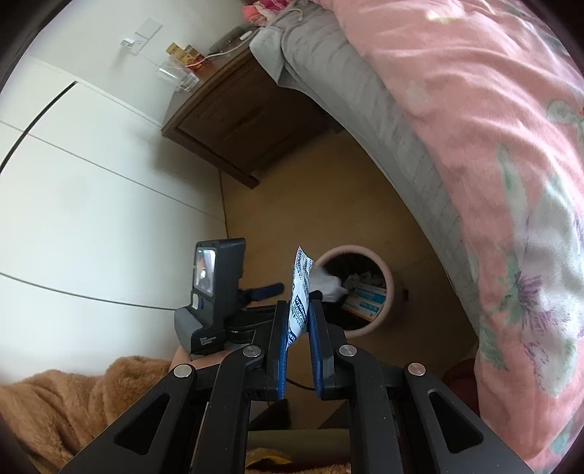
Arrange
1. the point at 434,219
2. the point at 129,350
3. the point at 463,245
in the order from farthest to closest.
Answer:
the point at 129,350 > the point at 434,219 > the point at 463,245

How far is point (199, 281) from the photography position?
21.7 centimetres

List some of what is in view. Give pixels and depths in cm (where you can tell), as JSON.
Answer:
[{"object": "nightstand", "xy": [233, 120], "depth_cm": 63.2}, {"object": "pink bin", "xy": [387, 292]}, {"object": "wooden floor", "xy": [310, 204], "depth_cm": 78.9}, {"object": "blue-and-white printed sachet", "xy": [300, 292]}]

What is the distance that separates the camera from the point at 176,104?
57.2cm

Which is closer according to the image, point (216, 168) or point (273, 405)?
point (273, 405)

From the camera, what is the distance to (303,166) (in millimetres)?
846

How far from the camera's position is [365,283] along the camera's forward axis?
1.718 ft

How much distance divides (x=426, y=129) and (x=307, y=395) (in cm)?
75.0

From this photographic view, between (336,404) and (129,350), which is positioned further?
(336,404)

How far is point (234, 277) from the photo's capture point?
203 mm

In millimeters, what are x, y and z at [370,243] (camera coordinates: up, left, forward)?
(23, -223, 647)

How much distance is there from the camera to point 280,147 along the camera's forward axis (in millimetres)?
802

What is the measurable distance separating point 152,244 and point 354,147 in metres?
0.772

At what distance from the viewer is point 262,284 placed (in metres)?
0.816

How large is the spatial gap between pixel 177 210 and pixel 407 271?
0.808 meters

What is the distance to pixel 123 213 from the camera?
53.8 cm

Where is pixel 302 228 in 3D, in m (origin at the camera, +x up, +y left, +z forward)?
(0.080, -0.025, 0.782)

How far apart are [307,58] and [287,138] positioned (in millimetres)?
450
